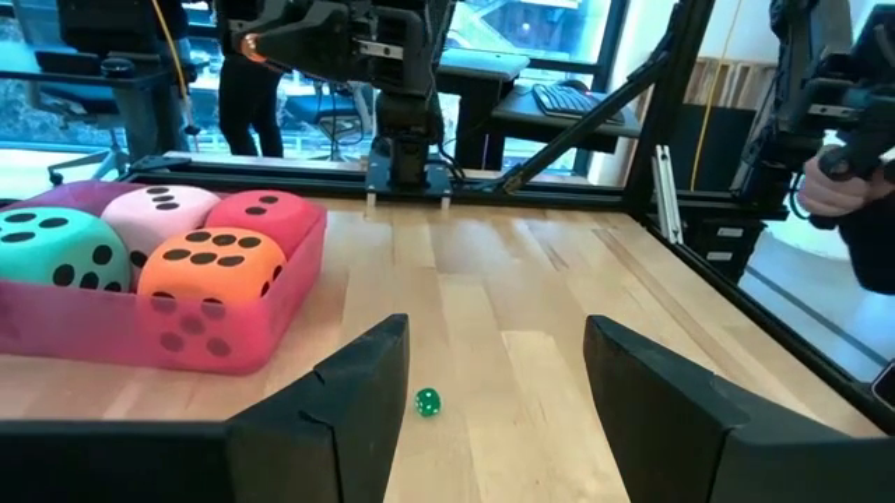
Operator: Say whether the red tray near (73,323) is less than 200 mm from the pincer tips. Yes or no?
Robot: no
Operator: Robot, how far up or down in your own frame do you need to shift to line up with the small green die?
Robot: down: 151 mm
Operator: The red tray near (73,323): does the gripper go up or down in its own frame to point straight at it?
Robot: down
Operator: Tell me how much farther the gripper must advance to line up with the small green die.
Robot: 173 mm
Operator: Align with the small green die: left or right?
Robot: left
